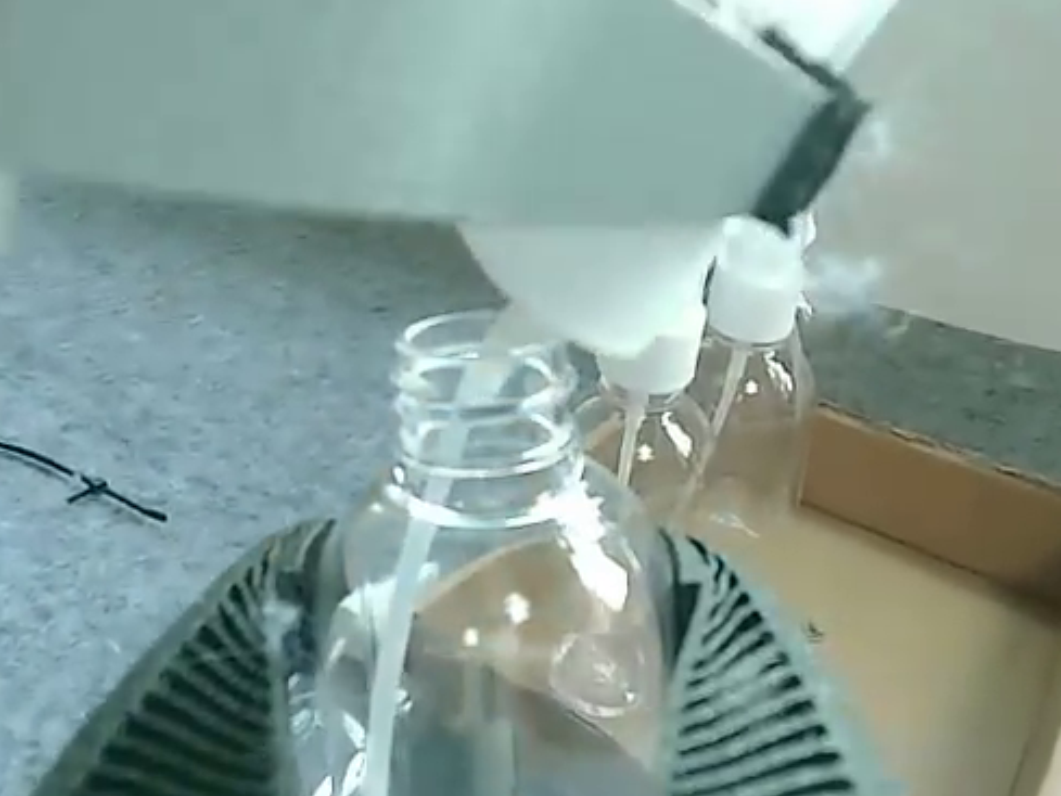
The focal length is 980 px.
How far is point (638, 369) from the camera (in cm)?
21.5
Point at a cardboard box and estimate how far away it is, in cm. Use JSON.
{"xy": [955, 582], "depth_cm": 31.3}
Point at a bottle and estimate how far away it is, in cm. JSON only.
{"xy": [508, 760], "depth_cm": 10.6}
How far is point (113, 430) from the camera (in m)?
0.378
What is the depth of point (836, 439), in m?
0.328
